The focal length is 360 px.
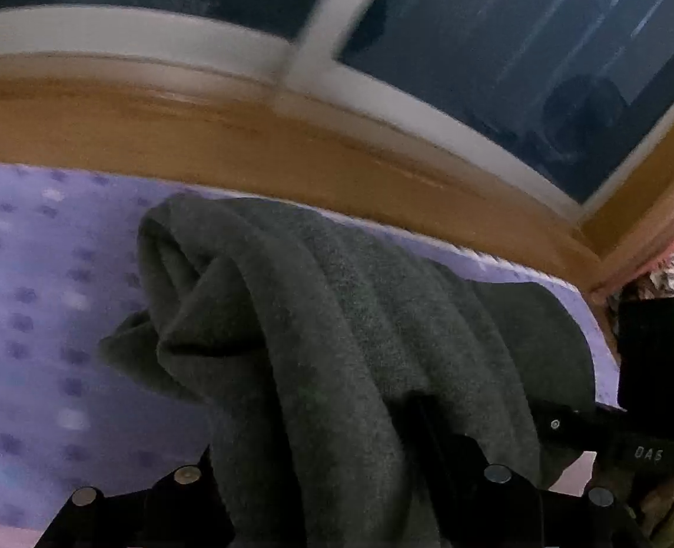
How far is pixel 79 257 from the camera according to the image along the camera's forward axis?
0.214 metres

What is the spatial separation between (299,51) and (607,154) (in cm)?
60.9

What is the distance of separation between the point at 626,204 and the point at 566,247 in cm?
26.9

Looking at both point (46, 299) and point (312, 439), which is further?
point (46, 299)

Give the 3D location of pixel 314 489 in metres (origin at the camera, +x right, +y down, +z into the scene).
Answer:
(-0.006, 0.052, 0.077)

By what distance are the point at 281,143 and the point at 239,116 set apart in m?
0.047

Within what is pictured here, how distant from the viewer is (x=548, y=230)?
20.42 inches

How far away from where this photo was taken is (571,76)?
42.0 cm

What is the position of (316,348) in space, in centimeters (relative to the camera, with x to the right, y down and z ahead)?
(-0.6, 2.0, 9.6)

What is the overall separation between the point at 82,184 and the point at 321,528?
0.312 metres

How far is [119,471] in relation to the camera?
14.4 cm

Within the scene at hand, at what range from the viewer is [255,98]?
1.053ft

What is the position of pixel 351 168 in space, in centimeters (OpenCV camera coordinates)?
(1.4, -10.6, 35.5)

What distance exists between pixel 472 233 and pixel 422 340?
1.250 ft

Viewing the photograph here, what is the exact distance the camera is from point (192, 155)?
0.975 ft

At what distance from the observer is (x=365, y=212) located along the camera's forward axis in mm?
398

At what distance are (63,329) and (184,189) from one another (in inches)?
6.55

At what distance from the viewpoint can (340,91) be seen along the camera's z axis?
0.388 m

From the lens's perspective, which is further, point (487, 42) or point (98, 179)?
point (487, 42)

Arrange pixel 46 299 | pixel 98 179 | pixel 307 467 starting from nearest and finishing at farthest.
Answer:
pixel 307 467 → pixel 46 299 → pixel 98 179

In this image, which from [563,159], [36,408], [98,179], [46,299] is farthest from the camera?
[563,159]

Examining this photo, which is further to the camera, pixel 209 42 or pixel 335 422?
pixel 209 42

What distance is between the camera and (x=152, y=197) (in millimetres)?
277
